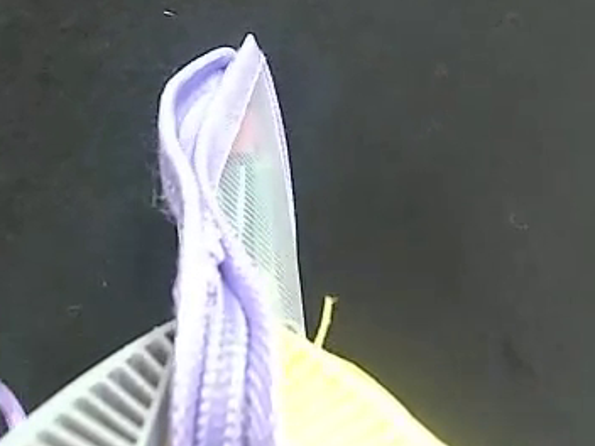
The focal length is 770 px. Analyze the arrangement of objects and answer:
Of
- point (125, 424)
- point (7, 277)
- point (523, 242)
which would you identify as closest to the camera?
point (125, 424)

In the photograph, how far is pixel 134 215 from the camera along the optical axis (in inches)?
12.05

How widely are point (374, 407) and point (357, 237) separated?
252 millimetres

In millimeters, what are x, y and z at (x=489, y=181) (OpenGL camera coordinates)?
(97, 21, -395)

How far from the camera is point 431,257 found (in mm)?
383

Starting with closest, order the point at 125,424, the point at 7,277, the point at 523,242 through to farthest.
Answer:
the point at 125,424
the point at 7,277
the point at 523,242

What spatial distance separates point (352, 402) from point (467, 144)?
293 millimetres

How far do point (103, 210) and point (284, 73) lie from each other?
9.9cm

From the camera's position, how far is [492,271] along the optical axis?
402 mm

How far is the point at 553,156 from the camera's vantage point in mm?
414

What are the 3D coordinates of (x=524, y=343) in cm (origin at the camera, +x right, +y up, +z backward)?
(11.9, -6.3, -41.8)

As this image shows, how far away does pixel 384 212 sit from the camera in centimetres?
36.6

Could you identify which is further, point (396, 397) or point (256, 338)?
point (396, 397)

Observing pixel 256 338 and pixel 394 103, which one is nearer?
pixel 256 338

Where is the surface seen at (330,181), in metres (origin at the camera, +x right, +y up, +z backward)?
(0.015, 0.019, -0.350)

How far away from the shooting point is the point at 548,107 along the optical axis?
16.09 inches

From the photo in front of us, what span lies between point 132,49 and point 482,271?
21.0 centimetres

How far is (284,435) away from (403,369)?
11.07 inches

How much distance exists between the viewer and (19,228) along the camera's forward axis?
0.934 ft

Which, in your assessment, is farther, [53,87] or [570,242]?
[570,242]

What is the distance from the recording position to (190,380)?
0.115 meters

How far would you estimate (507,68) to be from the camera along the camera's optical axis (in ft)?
1.289

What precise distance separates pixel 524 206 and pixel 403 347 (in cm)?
10.0
